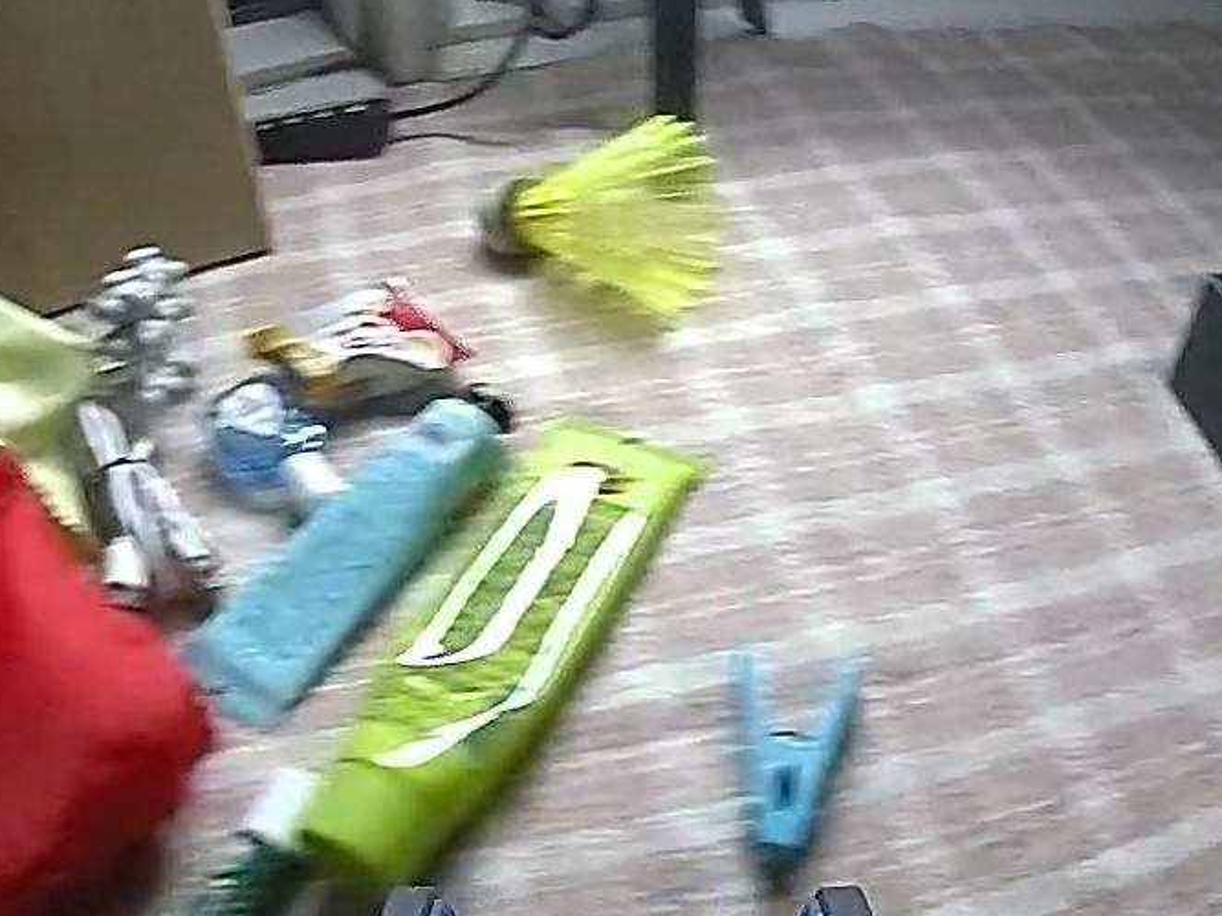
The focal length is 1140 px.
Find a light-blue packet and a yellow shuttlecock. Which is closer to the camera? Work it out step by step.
Light-blue packet: at (356, 565), depth ~ 28.8 cm
Yellow shuttlecock: at (621, 226), depth ~ 35.0 cm
Comparison: 28.8 < 35.0
Closer: light-blue packet
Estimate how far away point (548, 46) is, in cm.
47.5
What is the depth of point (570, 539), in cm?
29.8
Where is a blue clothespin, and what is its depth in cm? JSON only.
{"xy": [792, 748], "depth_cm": 26.0}
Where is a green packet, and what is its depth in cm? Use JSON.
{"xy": [512, 656], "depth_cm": 26.9}
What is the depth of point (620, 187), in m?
0.341
